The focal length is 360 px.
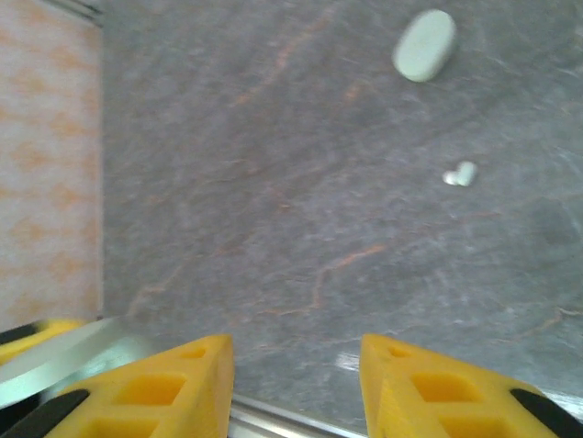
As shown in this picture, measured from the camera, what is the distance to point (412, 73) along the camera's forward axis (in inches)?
12.81

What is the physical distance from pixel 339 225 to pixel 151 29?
1.614 ft

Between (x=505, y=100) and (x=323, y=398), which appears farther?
(x=323, y=398)

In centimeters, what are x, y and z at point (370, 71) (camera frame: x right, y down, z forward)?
(8.3, -15.5, 37.3)

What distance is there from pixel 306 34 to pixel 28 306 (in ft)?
2.252

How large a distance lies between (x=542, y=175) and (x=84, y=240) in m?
0.800

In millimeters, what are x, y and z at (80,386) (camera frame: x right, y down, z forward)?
(-39, 31, 66)

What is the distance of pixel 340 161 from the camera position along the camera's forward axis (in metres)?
0.394

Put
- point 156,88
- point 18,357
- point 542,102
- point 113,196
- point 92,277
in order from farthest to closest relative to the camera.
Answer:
1. point 92,277
2. point 113,196
3. point 156,88
4. point 542,102
5. point 18,357

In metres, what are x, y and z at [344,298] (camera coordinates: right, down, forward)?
(0.058, 0.087, 0.389)

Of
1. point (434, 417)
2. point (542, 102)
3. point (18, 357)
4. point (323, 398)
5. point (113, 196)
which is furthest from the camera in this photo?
point (113, 196)

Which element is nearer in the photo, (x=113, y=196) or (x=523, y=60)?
(x=523, y=60)

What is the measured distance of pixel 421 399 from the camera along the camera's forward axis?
6.1 centimetres

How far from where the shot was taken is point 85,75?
0.773 meters

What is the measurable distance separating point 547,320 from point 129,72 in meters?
0.706

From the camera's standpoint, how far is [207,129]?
0.521 metres

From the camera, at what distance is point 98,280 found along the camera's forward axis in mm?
765

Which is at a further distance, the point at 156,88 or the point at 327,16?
the point at 156,88

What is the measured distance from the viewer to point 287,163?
0.436 meters

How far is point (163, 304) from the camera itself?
57.8 cm

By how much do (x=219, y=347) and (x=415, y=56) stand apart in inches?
12.83

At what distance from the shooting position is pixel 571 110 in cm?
27.5

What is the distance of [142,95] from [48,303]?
443mm
